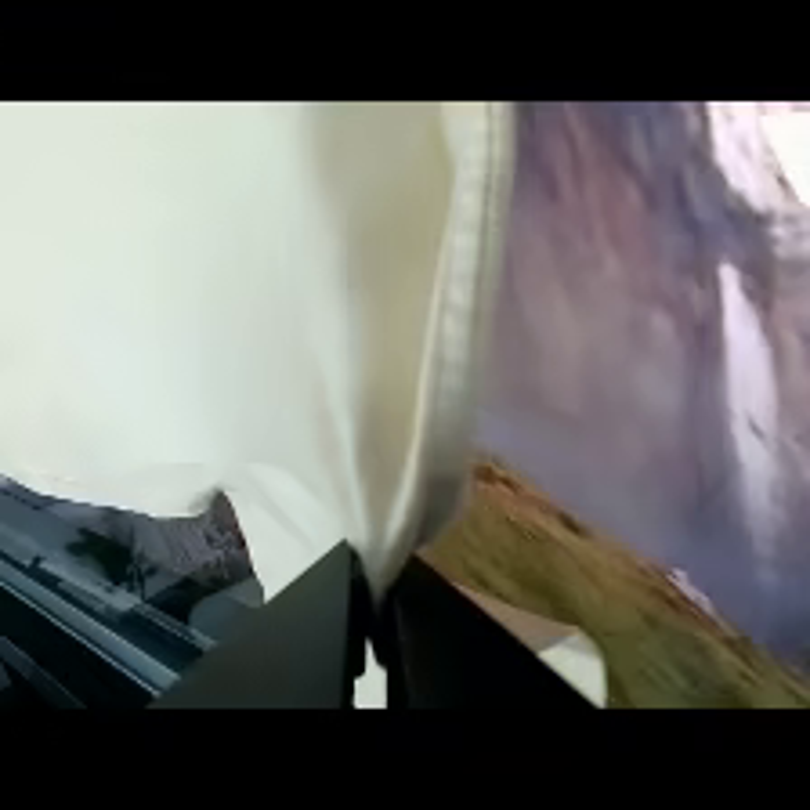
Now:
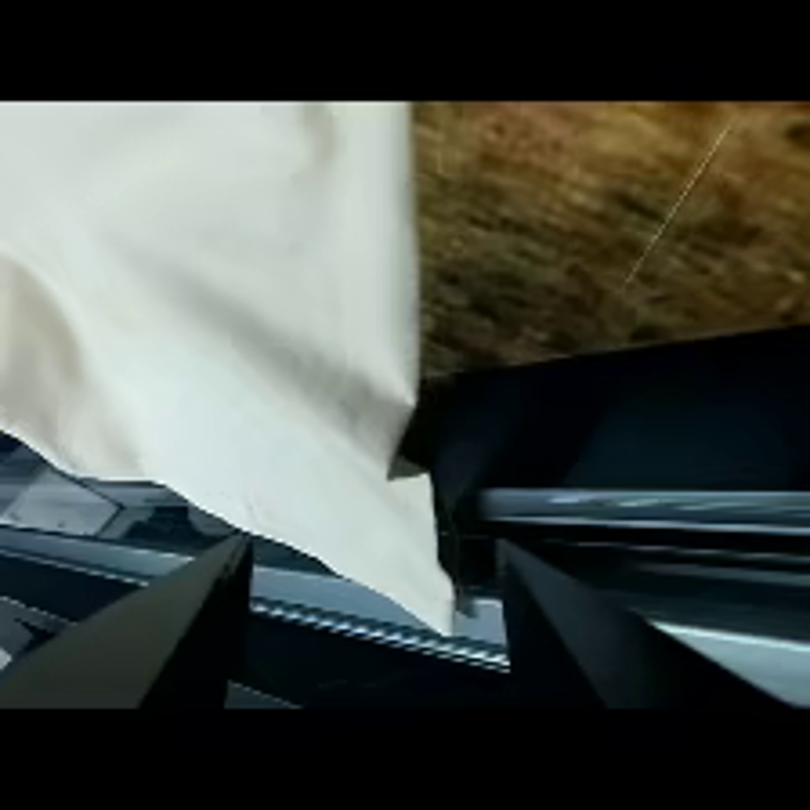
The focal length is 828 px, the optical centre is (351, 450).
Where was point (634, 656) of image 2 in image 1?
on the gripper
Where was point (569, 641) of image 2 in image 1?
on the gripper
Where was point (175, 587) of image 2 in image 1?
on the gripper
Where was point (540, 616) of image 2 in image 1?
on the gripper
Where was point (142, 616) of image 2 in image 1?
on the gripper
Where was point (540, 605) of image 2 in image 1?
on the gripper
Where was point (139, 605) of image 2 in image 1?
on the gripper
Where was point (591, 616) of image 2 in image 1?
on the gripper
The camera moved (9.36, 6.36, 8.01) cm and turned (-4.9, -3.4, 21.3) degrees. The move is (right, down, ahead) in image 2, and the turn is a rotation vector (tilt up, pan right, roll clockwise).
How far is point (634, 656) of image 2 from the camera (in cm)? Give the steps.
Same point in image 1: it moves with the camera, so can't triangulate
Depth by eye ≈ 14.3 cm
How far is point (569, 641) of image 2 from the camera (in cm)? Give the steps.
Same point in image 1: it moves with the camera, so can't triangulate
Depth by eye ≈ 15.0 cm
